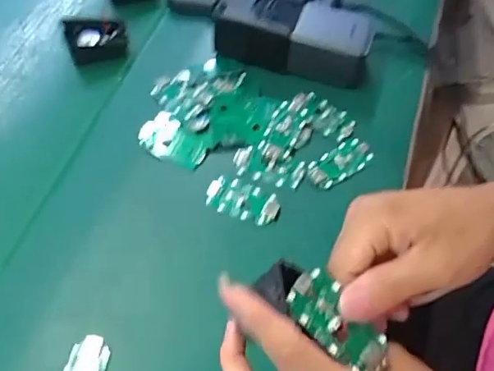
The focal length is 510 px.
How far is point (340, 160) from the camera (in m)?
0.475
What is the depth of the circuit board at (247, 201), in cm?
45.4
